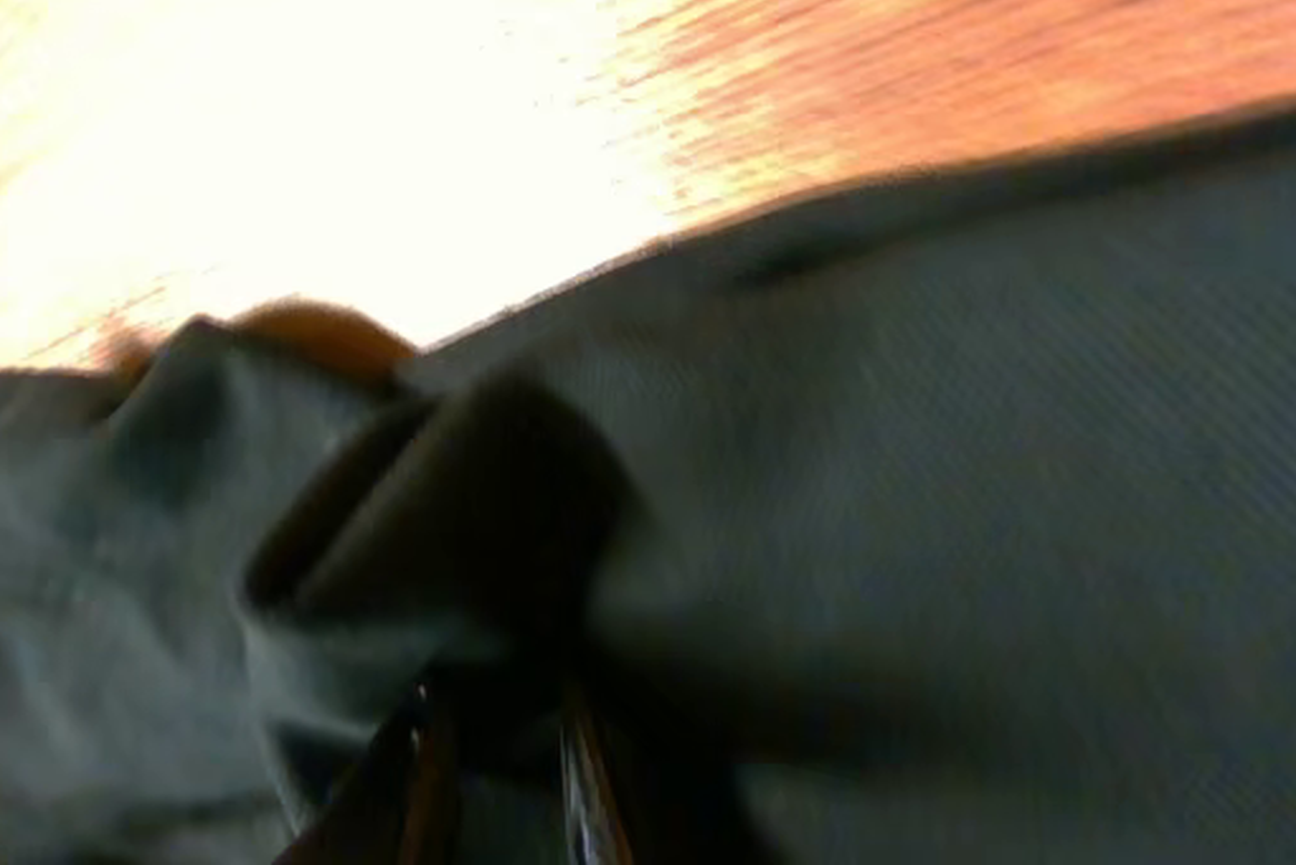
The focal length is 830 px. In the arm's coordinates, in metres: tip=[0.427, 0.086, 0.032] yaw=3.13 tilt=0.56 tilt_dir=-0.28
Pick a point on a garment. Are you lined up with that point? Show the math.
Garment: at (881, 475)
Spot straight below the gripper: (620, 610)
Error right in the picture ≈ 0.032 m
Error up in the picture ≈ 0.024 m
Picture right, in the arm's axes = (cos(yaw), sin(yaw)) = (cos(3.13), sin(3.13)) = (-1.000, 0.012)
Picture up, in the arm's axes = (-sin(yaw), cos(yaw)) = (-0.012, -1.000)
Move = error right · picture right + error up · picture up = 0.032 · (-1.000, 0.012) + 0.024 · (-0.012, -1.000) = (-0.032, -0.024) m
Target = tip + move = (0.427, 0.086) + (-0.032, -0.024) = (0.395, 0.062) m
Length of the move = √((-0.032)² + (-0.024)²) = 0.040 m
Lined up (within 0.02 m)? 0.040 ≥ 0.02, so no
